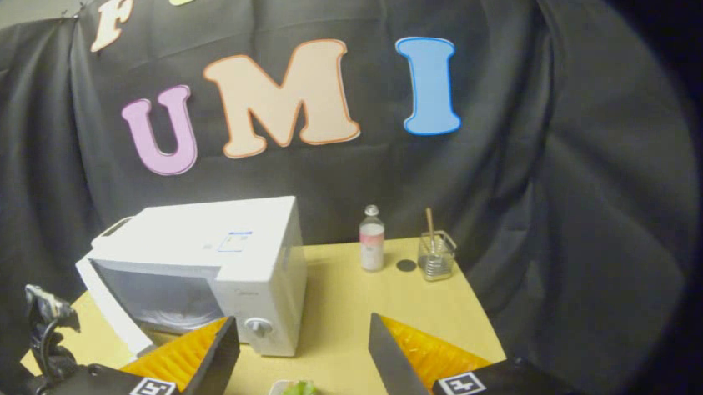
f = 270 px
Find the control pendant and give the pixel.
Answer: not in this picture
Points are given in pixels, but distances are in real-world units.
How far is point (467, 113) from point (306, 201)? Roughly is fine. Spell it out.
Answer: fifty-two centimetres
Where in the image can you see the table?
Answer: (351, 319)
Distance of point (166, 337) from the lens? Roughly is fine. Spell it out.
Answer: forty-one centimetres
